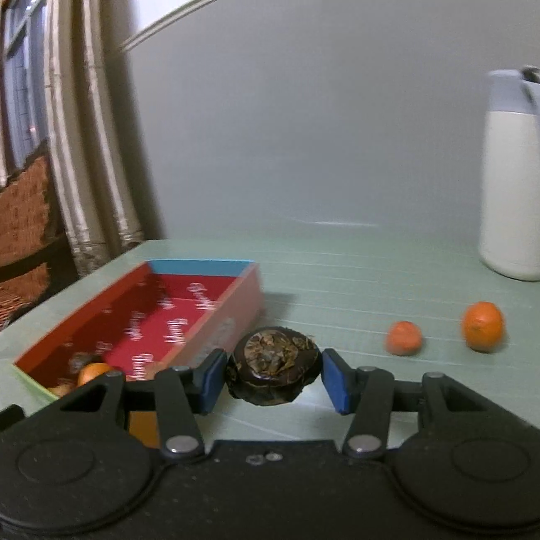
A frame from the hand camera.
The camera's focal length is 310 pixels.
Hey, quick question: would the dark brown wrinkled fruit at (271, 364) be too wide for the gripper if the fingers open to 0.6 in? (yes/no) yes
Compared with the small fruit at (484, 327), which side is the dark brown wrinkled fruit at (271, 364) on in the image, left or right? left
Toward the dark brown wrinkled fruit at (271, 364): does the small fruit at (484, 327) go closer to the camera or farther from the camera? closer
